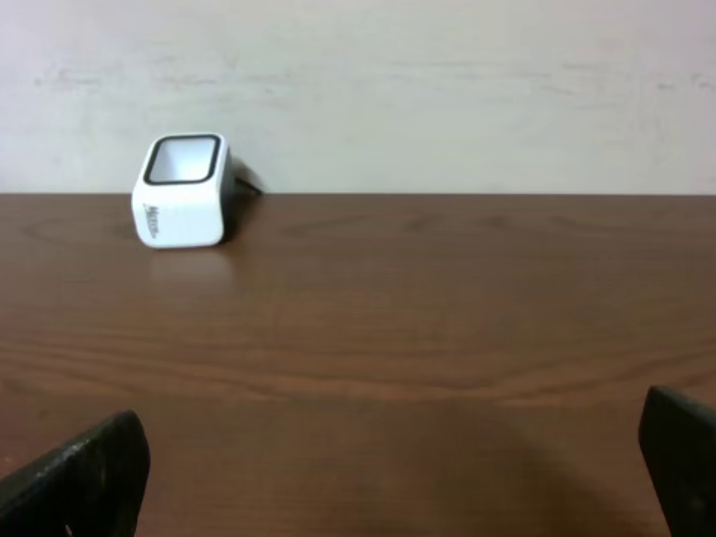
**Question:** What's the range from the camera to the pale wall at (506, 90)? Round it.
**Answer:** About 53 centimetres.

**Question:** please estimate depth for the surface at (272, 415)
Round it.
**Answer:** 31 centimetres from the camera.

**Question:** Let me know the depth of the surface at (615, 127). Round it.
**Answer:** 53 centimetres or so.

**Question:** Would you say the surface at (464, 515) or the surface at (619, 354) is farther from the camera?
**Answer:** The surface at (619, 354) is further away.

